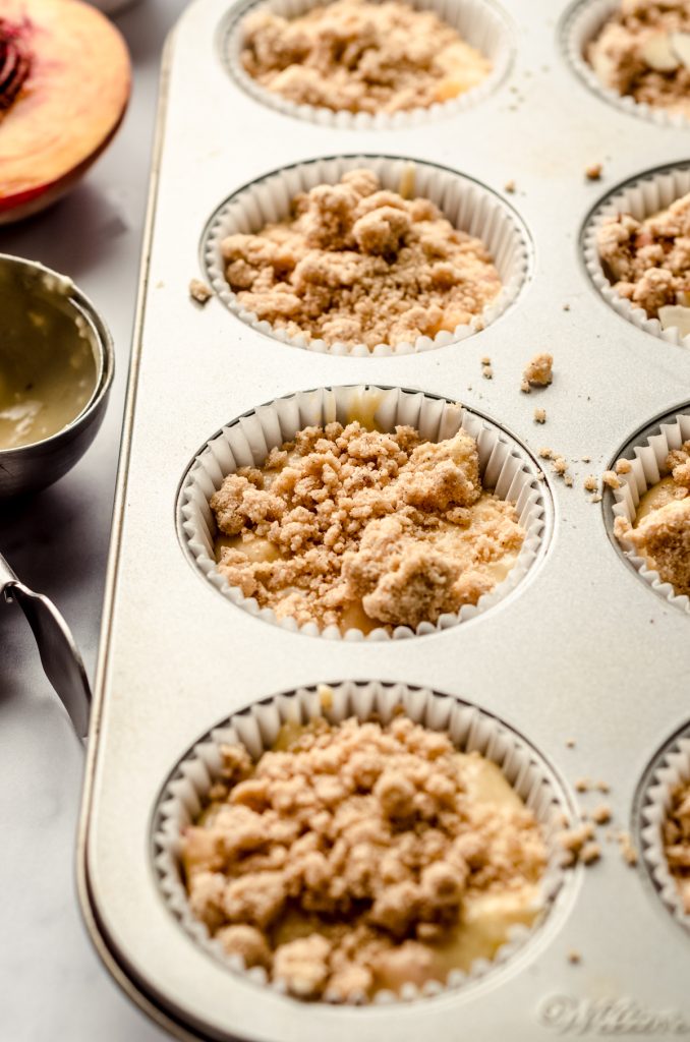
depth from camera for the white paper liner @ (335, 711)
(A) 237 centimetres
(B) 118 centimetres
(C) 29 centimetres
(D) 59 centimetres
C
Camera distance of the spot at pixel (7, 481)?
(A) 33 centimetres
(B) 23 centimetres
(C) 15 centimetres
A
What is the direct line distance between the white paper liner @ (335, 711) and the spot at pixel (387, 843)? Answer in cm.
3 centimetres.
